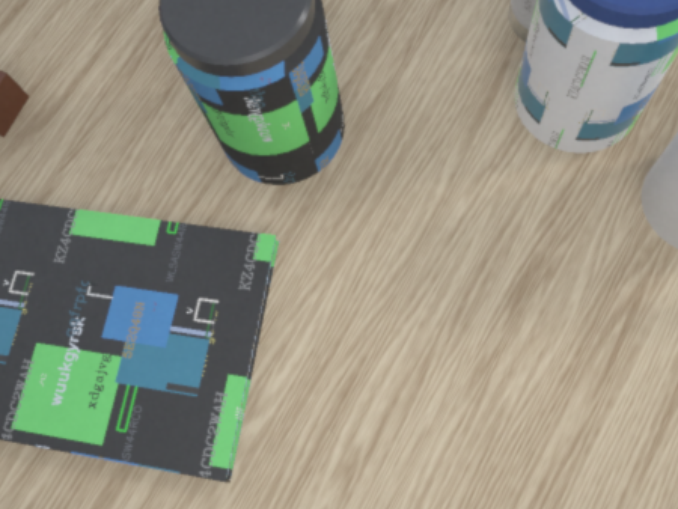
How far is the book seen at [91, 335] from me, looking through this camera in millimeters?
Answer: 454 millimetres
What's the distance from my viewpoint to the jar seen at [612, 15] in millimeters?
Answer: 339 millimetres
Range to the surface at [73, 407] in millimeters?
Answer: 442 millimetres
